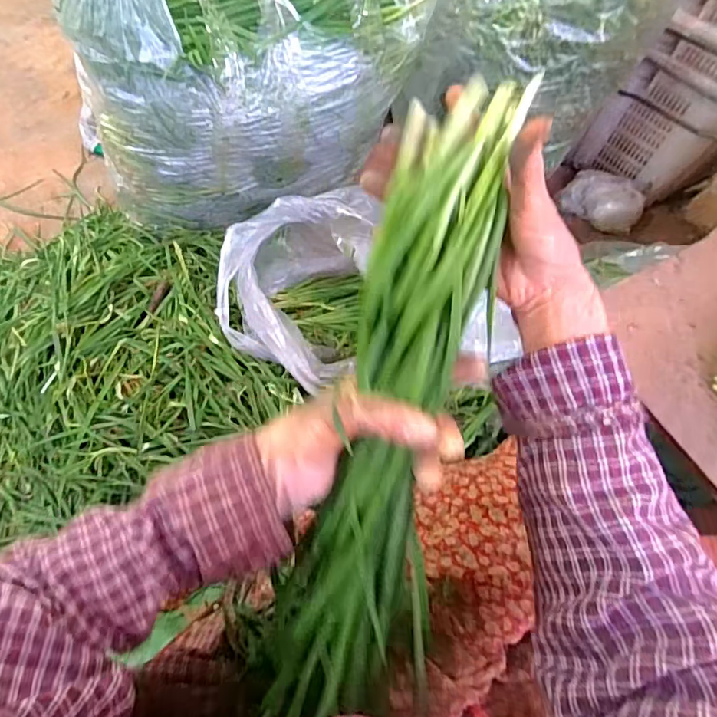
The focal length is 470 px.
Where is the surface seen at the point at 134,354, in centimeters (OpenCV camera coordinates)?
(-38.5, -0.8, 77.8)

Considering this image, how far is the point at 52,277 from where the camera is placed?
0.778 meters

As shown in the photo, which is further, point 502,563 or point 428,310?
point 502,563

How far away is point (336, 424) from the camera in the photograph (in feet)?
1.004

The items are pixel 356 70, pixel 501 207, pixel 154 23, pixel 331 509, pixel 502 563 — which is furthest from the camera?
pixel 356 70

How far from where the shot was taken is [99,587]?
1.022 feet

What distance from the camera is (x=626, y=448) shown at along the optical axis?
12.36 inches

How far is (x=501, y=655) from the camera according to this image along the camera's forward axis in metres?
0.464

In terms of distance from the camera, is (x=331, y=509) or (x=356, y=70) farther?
(x=356, y=70)

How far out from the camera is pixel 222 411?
761 mm

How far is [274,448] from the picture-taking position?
0.320m

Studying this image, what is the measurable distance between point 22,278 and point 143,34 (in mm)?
525

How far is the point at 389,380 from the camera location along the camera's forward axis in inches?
12.35

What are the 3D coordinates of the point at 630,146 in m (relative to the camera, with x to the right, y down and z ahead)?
(0.669, -0.533, 1.195)

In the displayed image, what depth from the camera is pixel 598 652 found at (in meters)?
0.313

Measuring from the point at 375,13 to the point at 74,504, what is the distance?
0.919 metres

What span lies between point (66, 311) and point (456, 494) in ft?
2.177

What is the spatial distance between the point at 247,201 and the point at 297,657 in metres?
0.789

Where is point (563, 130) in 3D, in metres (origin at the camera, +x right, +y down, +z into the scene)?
(0.418, -0.475, 0.973)

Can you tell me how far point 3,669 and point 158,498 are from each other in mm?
113

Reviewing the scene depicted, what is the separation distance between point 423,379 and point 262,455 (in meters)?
0.116

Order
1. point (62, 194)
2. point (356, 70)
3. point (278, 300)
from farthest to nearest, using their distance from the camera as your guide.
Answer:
point (62, 194)
point (278, 300)
point (356, 70)

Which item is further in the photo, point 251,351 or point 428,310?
point 251,351
